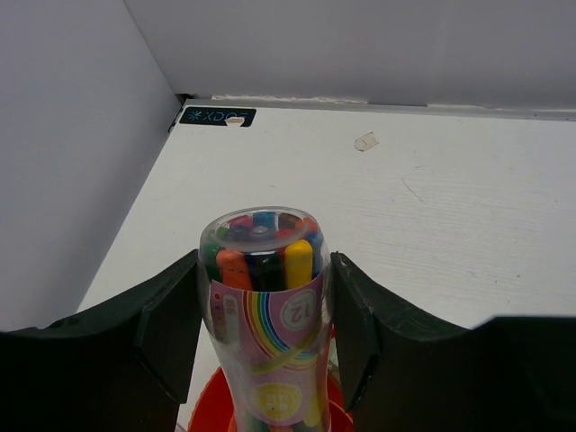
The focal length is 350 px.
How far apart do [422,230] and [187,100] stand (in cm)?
40.1

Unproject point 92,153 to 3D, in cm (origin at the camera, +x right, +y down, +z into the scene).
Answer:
(-22.7, -8.0, 42.2)

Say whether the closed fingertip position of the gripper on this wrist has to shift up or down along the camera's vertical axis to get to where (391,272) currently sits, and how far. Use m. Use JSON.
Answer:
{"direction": "down", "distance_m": 0.033}

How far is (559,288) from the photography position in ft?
0.978

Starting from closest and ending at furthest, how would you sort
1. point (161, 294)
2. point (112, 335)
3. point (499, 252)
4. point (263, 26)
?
point (112, 335) → point (161, 294) → point (499, 252) → point (263, 26)

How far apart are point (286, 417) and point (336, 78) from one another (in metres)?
0.425

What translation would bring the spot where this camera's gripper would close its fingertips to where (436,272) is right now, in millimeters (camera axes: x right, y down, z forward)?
(150, 32, 176)

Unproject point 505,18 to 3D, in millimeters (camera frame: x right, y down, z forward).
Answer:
(224, -200, 348)

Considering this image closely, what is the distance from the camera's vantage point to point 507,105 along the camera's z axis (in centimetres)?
42.7

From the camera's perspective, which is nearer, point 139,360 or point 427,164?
point 139,360

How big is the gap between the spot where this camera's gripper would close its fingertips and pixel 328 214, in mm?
238

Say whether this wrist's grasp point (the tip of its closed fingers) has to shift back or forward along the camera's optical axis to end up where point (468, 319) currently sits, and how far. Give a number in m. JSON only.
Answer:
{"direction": "forward", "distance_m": 0.150}

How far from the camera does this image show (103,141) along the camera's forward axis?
0.437 metres

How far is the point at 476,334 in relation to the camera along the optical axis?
0.040 m

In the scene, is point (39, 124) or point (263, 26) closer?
point (39, 124)

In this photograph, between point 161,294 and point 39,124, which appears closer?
point 161,294

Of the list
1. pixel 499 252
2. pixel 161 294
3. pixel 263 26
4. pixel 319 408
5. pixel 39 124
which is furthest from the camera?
pixel 263 26

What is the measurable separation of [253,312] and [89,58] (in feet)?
1.373

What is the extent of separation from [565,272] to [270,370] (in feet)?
1.016

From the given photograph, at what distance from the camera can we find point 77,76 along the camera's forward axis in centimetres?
39.1

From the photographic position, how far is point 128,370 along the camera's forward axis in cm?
7.4

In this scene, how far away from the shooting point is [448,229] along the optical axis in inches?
13.57

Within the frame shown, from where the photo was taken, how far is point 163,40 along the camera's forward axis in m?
0.477

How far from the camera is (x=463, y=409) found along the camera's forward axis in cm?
4.6

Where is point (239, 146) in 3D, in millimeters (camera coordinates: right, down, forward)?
(-53, -95, 457)

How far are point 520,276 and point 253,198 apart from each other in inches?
10.80

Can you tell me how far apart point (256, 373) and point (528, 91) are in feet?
1.502
